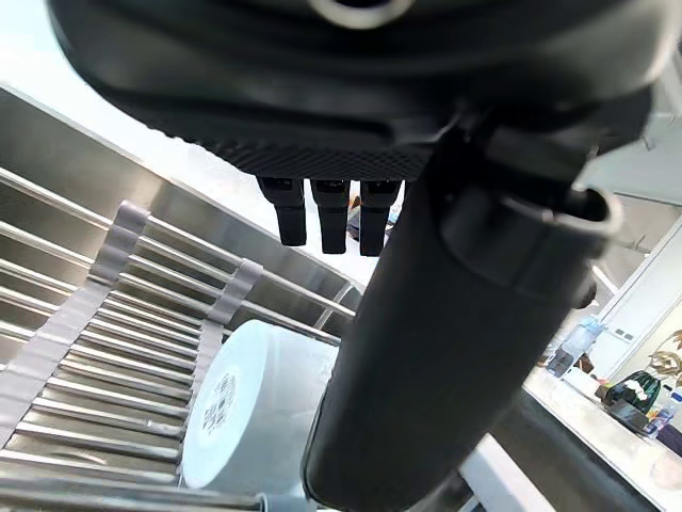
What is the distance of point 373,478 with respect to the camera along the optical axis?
0.072 metres

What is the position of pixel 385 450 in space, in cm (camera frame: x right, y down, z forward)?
(0.6, 3.8, 6.8)

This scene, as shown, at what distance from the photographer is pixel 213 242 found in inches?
12.43

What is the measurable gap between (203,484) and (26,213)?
27.8cm

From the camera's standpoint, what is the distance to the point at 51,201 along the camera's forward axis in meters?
0.256

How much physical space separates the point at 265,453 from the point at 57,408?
0.126 m

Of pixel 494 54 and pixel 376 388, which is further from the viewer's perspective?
pixel 376 388

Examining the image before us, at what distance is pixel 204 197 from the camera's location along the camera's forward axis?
0.993 ft

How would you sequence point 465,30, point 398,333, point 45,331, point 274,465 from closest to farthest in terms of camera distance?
point 465,30, point 398,333, point 274,465, point 45,331

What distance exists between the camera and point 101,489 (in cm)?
9.7

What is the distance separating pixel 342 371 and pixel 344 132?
49 millimetres

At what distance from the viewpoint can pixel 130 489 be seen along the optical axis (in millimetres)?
97

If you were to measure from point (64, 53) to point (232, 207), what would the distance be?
0.294 meters

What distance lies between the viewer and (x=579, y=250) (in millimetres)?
46

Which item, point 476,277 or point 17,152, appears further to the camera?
point 17,152

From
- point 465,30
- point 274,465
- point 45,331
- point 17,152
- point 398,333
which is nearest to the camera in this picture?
point 465,30

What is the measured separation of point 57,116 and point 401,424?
342 millimetres

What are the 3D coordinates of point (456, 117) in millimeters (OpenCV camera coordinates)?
(15, -22, 47)

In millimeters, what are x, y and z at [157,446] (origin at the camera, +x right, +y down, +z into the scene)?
(-114, 101, 182)

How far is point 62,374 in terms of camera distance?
0.176 metres

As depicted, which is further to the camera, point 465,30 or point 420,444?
point 420,444

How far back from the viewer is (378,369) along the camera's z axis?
0.061 m

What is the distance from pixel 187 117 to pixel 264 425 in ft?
0.365
